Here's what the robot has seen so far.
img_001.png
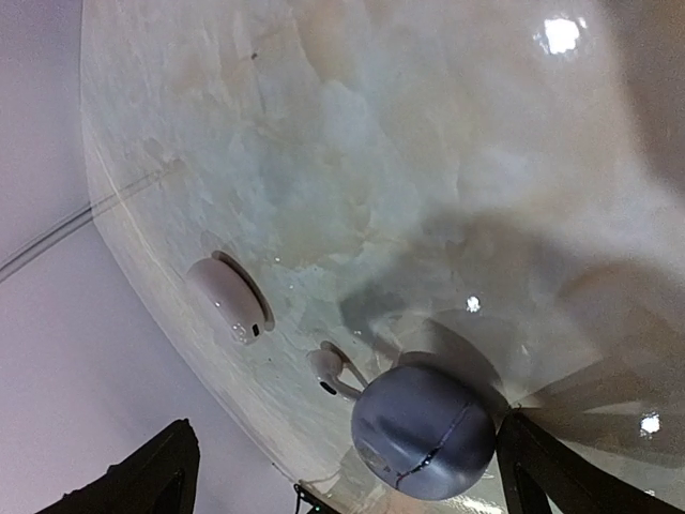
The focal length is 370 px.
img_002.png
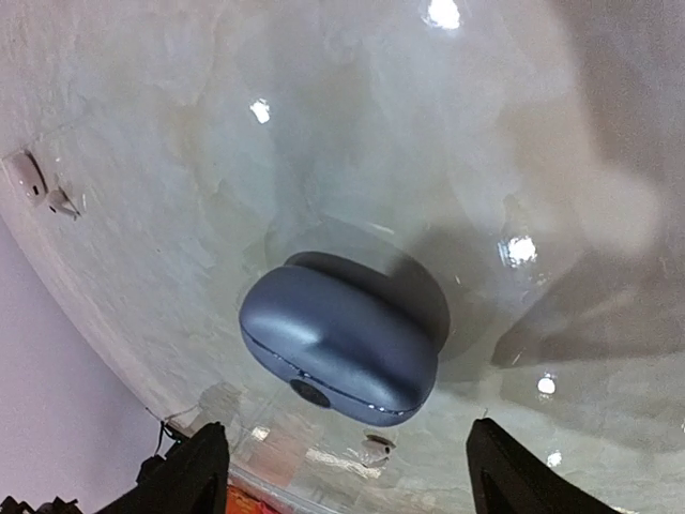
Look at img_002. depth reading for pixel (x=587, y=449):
10 centimetres.
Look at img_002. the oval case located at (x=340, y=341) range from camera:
9 centimetres.
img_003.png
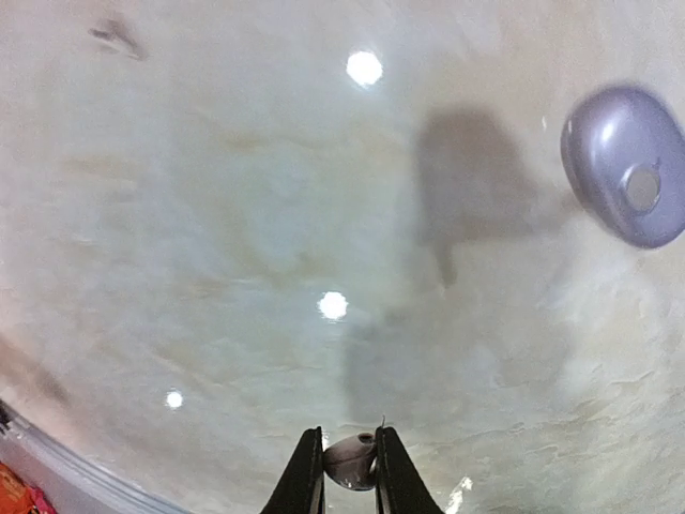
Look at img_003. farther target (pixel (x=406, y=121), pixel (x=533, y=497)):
Pixel (x=533, y=497).
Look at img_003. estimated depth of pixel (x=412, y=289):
15 centimetres.
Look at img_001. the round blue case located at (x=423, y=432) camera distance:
9 centimetres.
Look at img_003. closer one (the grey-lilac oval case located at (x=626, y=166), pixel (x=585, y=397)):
The grey-lilac oval case located at (x=626, y=166).
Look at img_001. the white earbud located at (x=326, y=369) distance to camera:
15 centimetres.
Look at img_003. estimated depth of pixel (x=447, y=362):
16 centimetres.
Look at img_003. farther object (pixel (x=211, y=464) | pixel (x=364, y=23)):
Pixel (x=211, y=464).
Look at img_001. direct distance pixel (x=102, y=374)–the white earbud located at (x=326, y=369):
71 centimetres.
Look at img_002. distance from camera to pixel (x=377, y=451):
18 centimetres.
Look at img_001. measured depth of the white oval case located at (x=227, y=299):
16 centimetres.
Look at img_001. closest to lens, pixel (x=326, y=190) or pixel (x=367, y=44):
Pixel (x=367, y=44).
